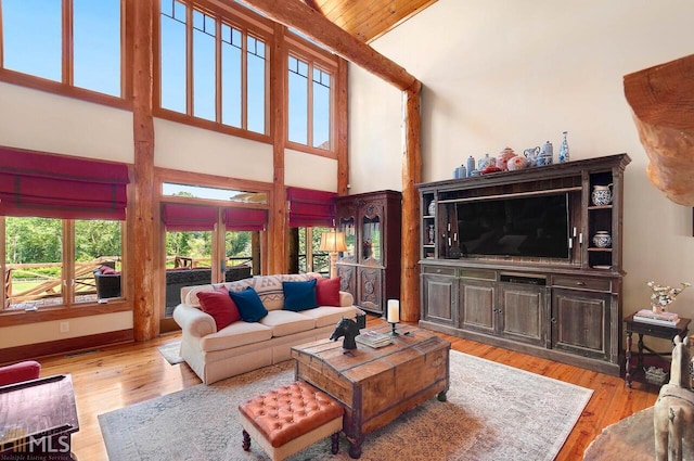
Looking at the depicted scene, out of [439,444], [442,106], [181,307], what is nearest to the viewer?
[439,444]

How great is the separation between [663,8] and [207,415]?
5904mm

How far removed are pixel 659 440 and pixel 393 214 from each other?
491 centimetres

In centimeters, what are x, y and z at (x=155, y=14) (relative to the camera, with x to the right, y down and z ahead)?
(-270, -305, 453)

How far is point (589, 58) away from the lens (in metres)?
3.82

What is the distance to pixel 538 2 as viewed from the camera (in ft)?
13.8

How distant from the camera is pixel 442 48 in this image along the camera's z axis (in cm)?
523

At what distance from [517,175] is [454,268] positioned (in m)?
1.44

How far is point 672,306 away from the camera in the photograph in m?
3.34

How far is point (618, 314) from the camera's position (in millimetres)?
3193

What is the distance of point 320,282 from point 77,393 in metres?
2.67

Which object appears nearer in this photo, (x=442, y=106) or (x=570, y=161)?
(x=570, y=161)

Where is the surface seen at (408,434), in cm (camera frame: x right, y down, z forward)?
(44, 147, 231)

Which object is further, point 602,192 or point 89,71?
point 89,71

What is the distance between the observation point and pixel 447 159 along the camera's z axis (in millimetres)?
5160

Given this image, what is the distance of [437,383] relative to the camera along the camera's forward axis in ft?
8.84

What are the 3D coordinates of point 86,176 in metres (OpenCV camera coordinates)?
(-3.17, -0.66, 3.90)

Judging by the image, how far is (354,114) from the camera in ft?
22.4

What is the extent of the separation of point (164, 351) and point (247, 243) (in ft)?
7.17

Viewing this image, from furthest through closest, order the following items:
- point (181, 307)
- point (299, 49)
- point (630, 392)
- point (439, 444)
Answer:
1. point (299, 49)
2. point (181, 307)
3. point (630, 392)
4. point (439, 444)

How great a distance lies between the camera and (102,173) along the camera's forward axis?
13.2ft

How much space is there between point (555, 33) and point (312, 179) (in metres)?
4.31

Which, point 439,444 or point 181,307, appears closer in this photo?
point 439,444
